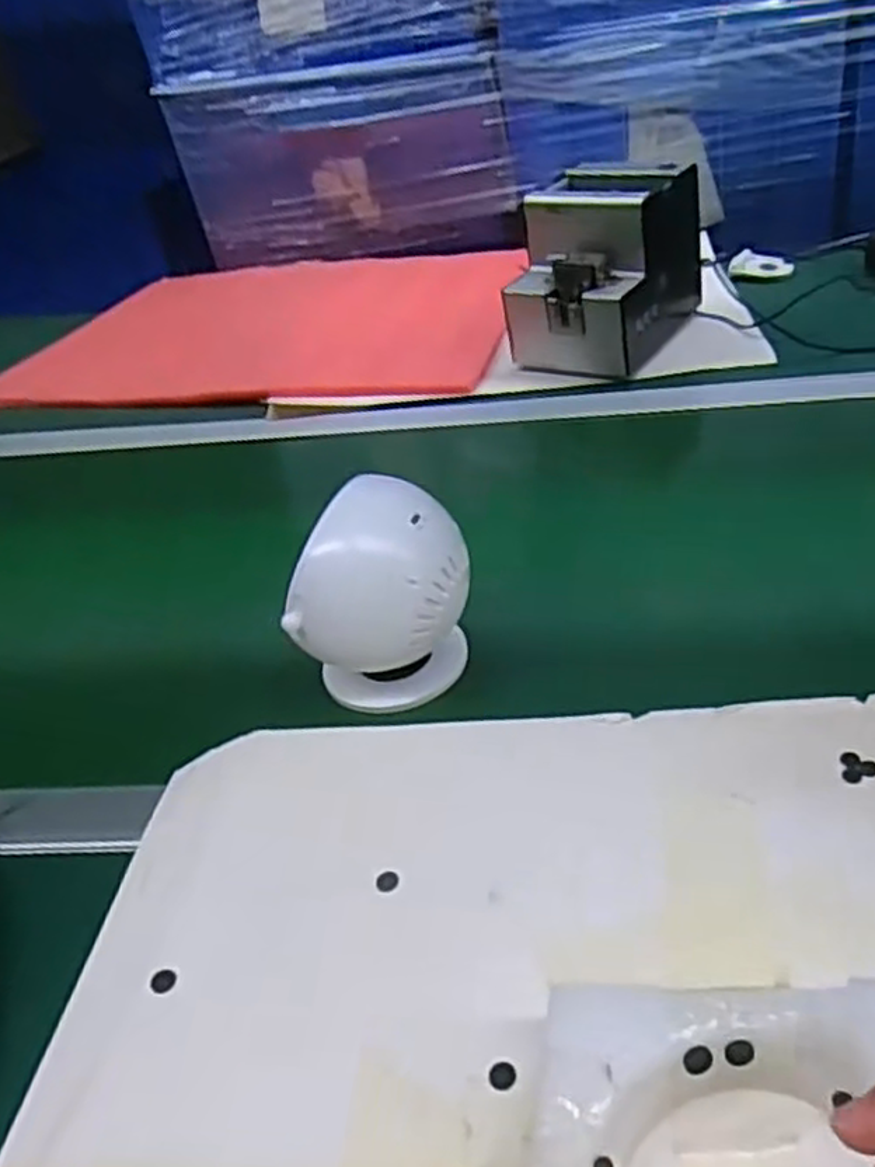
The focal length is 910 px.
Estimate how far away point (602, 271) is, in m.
0.81
